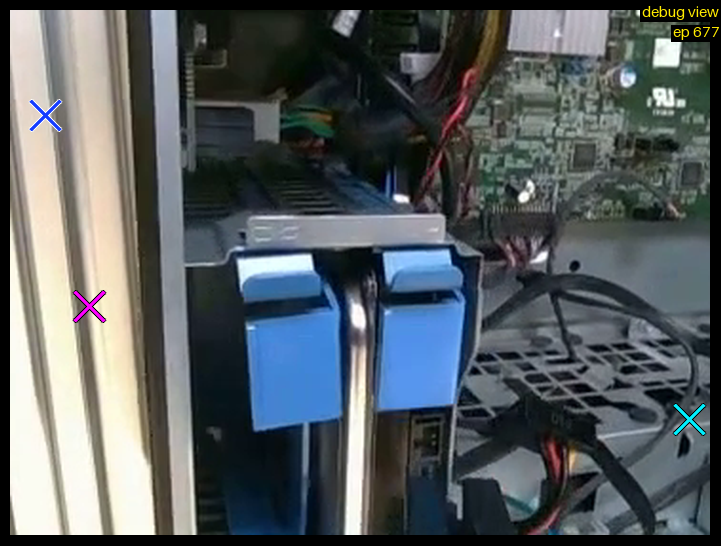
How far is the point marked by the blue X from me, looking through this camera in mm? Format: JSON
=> {"value_mm": 295}
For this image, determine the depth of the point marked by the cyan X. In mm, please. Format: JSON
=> {"value_mm": 284}
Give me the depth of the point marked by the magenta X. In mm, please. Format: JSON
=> {"value_mm": 318}
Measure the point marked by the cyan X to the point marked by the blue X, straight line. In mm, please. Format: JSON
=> {"value_mm": 276}
